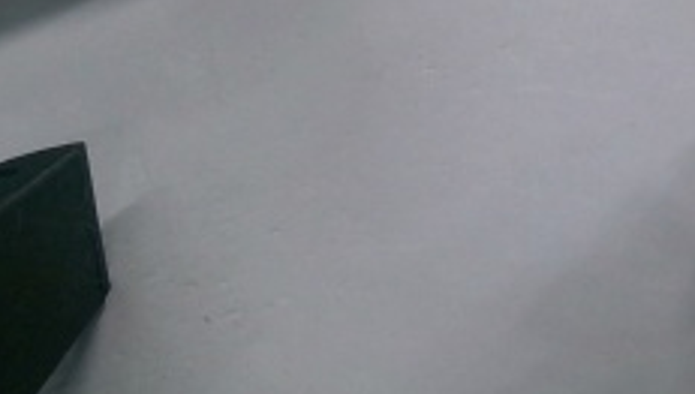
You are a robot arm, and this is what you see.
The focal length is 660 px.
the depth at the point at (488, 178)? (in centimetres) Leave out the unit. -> 10.3
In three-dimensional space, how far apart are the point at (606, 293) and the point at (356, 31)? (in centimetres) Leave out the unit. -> 6.0
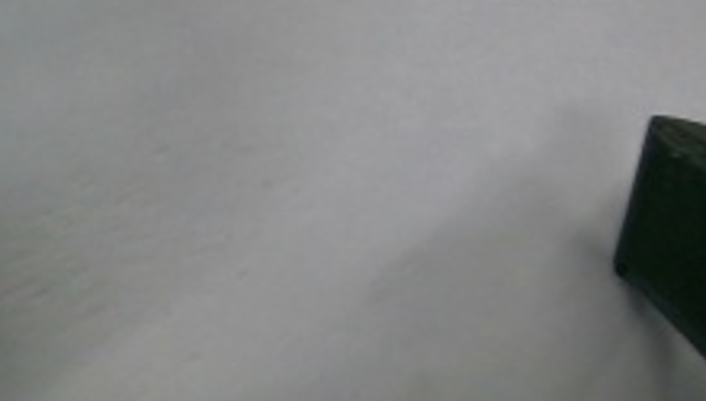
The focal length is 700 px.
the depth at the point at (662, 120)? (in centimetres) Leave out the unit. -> 8.9
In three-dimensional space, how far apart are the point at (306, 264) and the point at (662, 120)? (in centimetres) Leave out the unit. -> 4.7
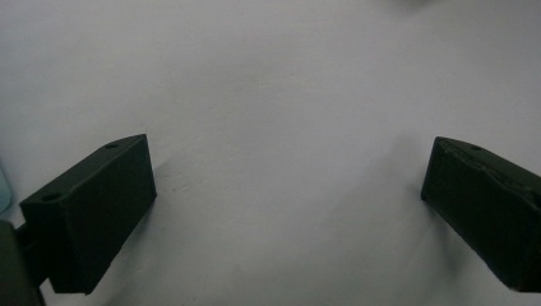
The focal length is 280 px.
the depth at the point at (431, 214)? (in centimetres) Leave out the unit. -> 9.6
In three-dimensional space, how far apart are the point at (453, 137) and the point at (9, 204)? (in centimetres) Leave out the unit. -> 16.3
